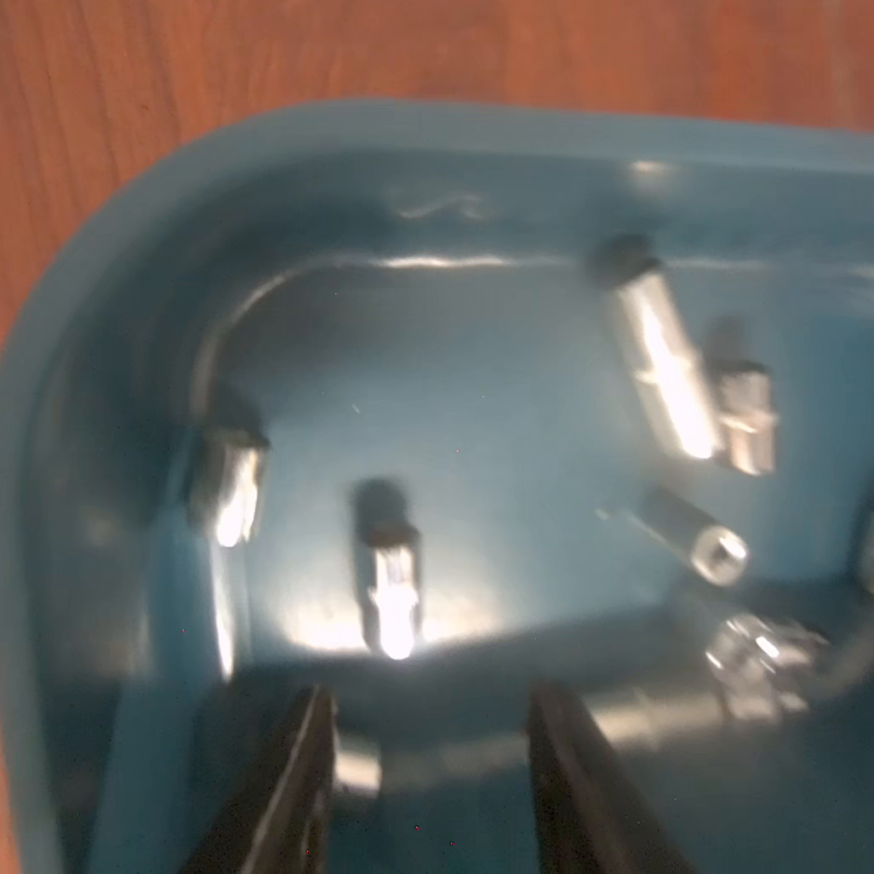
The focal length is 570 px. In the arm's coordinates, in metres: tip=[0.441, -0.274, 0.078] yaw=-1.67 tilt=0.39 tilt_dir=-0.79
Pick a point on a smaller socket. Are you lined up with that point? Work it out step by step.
Smaller socket: pixel (225, 493)
Where the gripper would land: (384, 534)
Offset right in the picture ≈ -0.037 m
Offset up in the picture ≈ 0.019 m
Picture right, in the arm's axes = (cos(yaw), sin(yaw)) = (cos(-1.67), sin(-1.67)) = (-0.099, -0.995)
Picture up, in the arm's axes = (-sin(yaw), cos(yaw)) = (0.995, -0.099)
Move = offset right × picture right + offset up × picture up = -0.037 × (-0.099, -0.995) + 0.019 × (0.995, -0.099) = (0.023, 0.035) m
New position = tip + move = (0.441, -0.274) + (0.023, 0.035) = (0.464, -0.239) m
Length of the move = √(0.023² + 0.035²) = 0.042 m
Lined up (within 0.02 m)? 0.042 ≥ 0.02, so no
